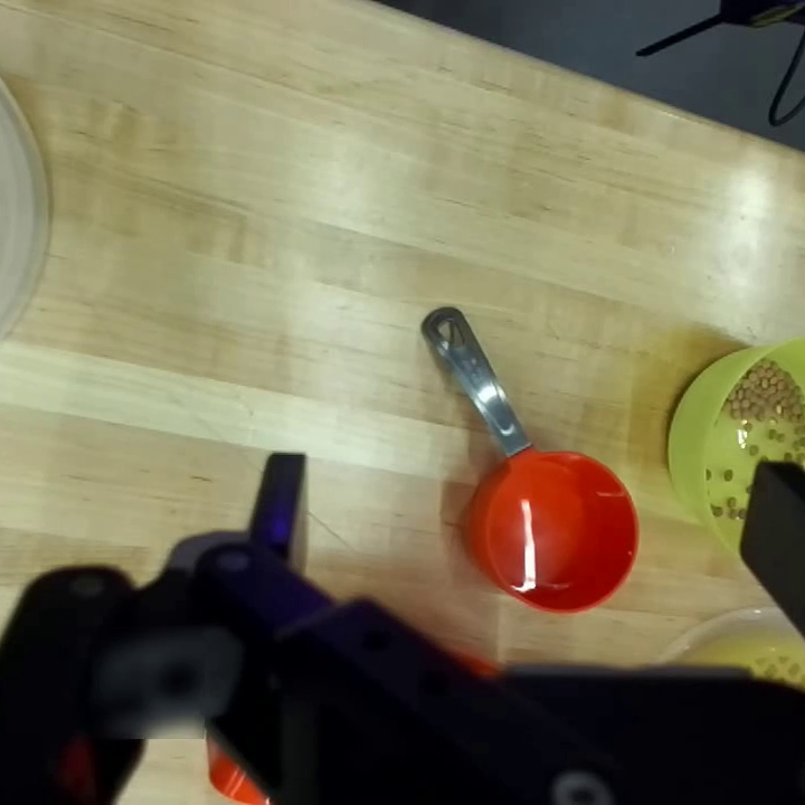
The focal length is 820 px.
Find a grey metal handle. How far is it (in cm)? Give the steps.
Position in the image: (448, 333)
Edges: (434, 311), (525, 449)
Size in pixels = √((525 - 434)² + (449 - 311)²) = 165 px
Physical size ≈ 7.7 cm
Depth = focal length · physical size / size in pixels = 820 · 7.7 / 165 = 38.3 cm
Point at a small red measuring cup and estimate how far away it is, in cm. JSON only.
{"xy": [552, 521], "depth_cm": 40.8}
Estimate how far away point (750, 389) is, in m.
0.43
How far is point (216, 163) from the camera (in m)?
0.35
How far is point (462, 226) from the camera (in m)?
0.39
